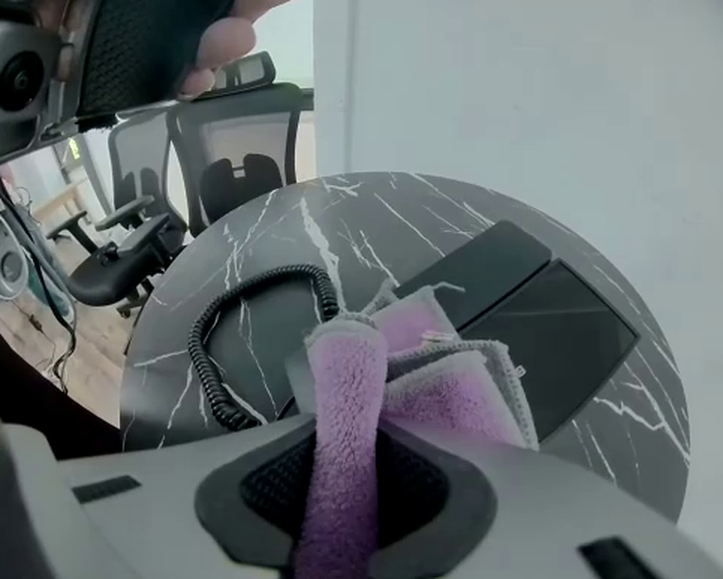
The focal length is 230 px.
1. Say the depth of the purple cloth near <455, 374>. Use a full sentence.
From the lens, the purple cloth near <455, 374> is about 10.5 centimetres away.
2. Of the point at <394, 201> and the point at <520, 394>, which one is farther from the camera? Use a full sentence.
Given the point at <520, 394> and the point at <394, 201>, the farther one from the lens is the point at <394, 201>.
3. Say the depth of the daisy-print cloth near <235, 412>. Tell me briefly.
This photo doesn't show any daisy-print cloth.
